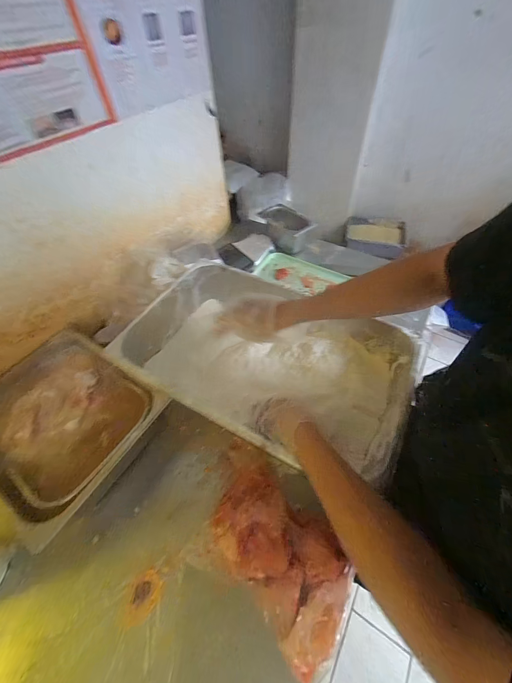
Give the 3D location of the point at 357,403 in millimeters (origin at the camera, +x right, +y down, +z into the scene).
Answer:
(201, 119, 545)

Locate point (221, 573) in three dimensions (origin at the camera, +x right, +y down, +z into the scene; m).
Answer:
(-0.048, 0.325, 0.410)

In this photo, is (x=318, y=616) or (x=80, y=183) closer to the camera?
(x=318, y=616)

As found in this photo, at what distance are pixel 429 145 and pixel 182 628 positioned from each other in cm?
200.5

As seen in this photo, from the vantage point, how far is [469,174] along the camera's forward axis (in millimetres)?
1472

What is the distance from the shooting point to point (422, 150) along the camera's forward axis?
4.584 ft

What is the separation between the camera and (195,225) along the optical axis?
2.790 feet

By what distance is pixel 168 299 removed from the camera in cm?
61.7

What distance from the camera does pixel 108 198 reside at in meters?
0.601

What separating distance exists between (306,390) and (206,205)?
64.6cm

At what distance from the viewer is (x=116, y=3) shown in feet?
1.455

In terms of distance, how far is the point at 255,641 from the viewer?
40.5cm

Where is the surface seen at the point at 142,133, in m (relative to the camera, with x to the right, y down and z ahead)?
(-0.251, -0.464, 0.590)

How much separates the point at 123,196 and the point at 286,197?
1475mm

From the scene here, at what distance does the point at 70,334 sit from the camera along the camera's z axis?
1.976ft

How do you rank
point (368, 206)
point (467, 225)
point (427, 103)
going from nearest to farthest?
point (427, 103)
point (467, 225)
point (368, 206)

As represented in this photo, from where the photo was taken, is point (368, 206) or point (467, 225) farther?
point (368, 206)

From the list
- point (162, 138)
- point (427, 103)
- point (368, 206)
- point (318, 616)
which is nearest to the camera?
point (318, 616)

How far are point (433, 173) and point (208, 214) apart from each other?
1.464 metres

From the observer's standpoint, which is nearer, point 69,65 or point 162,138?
point 69,65

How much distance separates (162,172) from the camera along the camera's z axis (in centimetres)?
69.0

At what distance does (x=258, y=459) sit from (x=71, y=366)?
1.385ft

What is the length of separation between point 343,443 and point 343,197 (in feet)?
6.089
